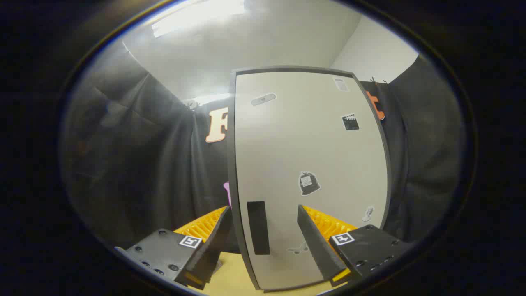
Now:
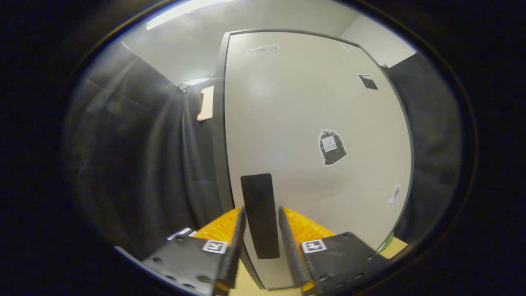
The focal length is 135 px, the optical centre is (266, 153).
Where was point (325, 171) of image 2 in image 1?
[303, 199]
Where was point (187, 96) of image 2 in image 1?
[195, 116]
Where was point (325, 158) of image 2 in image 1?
[303, 190]
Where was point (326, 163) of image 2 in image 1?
[303, 193]
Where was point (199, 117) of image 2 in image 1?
[207, 139]
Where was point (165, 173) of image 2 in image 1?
[175, 188]
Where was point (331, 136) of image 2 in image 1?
[308, 176]
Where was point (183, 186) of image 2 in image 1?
[191, 201]
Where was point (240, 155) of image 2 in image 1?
[246, 188]
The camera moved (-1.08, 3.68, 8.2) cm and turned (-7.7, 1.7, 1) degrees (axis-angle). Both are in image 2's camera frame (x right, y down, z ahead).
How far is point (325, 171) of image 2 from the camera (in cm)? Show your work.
Same point in image 1: (303, 199)
Lens distortion: too large to triangulate
Estimated depth ≈ 14.6 cm
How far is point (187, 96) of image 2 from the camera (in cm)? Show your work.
Same point in image 1: (195, 116)
Lens distortion: too large to triangulate
Estimated depth ≈ 79.5 cm
